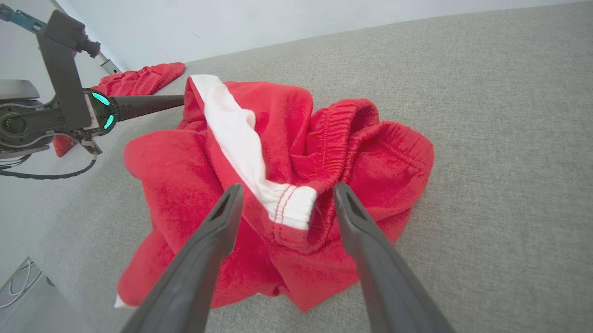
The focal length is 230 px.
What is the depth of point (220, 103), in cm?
15.7
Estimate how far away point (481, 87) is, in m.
0.168
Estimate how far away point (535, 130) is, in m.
0.134
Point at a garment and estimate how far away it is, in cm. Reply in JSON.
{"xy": [250, 139], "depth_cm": 12.5}
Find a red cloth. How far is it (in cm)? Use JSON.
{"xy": [141, 82], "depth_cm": 40.9}
